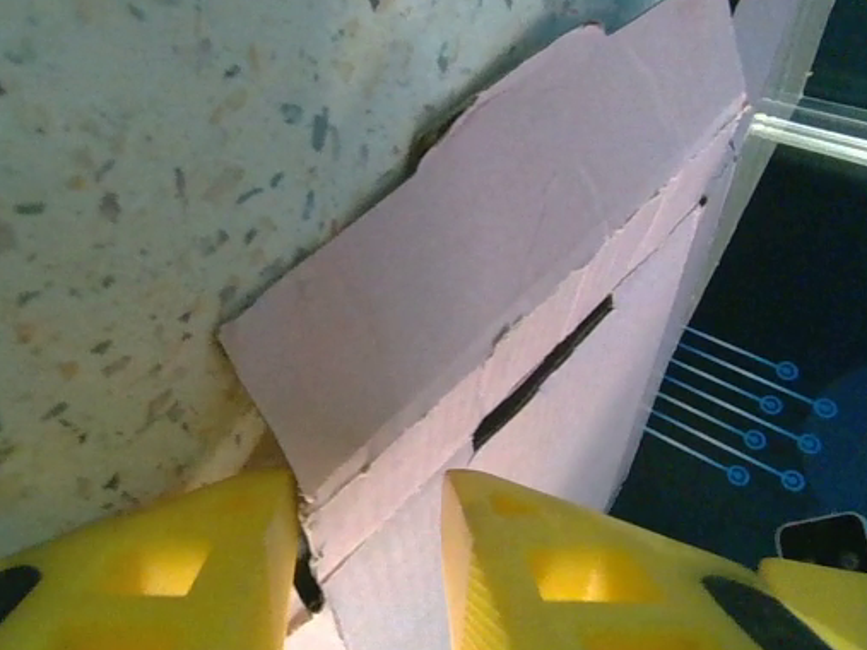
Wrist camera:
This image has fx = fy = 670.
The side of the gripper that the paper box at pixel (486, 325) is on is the right.
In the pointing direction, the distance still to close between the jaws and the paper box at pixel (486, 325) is 0.017m.
